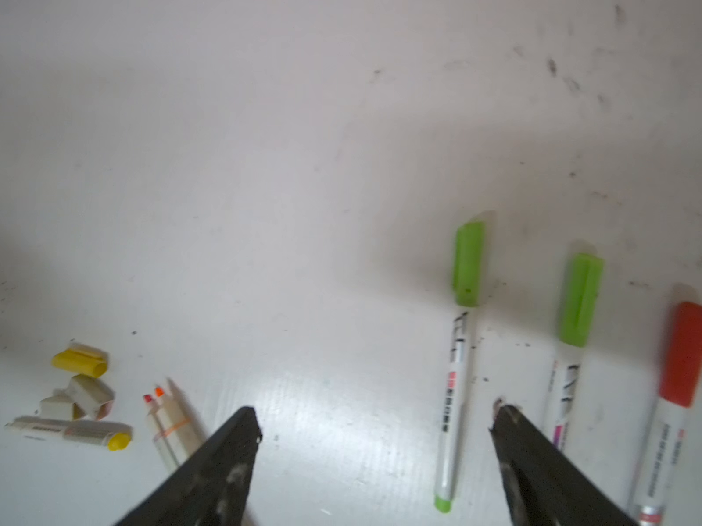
(1) Who is nearer to the camera, pixel [442, 136] or pixel [46, 225]? Return JSON.
Solution: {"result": "pixel [442, 136]"}
(2) Is pixel [577, 89] nearer the camera than the red cap at pixel [685, 355], or is it the reverse? Return JSON.
Solution: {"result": "red cap at pixel [685, 355]"}
(3) How much distance separates the camera from pixel [454, 409], in mm? Return JSON.
Solution: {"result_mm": 156}
(4) Between pixel [217, 499] and pixel [88, 283], which is further from where the shot was taken? Return JSON.
Solution: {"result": "pixel [88, 283]"}
(5) What depth would a depth sensor at the camera report for pixel [380, 238], in mm? Return JSON.
Solution: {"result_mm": 175}
(6) How much distance lies between pixel [577, 89] and the red cap at pixel [685, 355], point to point, in mm? Return JSON.
Solution: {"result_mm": 130}
(7) How far from pixel [454, 409] is pixel [88, 283], in mm? Return JSON.
Solution: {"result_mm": 287}
